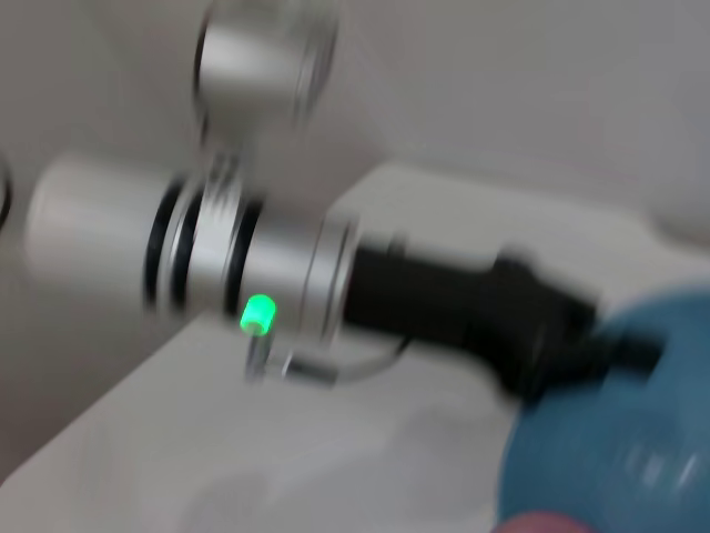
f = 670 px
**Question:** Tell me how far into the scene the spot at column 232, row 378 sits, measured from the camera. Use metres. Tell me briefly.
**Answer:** About 0.634 meters.

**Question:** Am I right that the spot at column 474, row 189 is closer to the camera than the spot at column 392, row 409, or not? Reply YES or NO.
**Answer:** NO

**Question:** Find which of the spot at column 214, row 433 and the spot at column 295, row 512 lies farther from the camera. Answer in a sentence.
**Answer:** That's the spot at column 214, row 433.

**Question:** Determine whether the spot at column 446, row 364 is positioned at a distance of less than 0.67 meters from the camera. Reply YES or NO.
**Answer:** YES

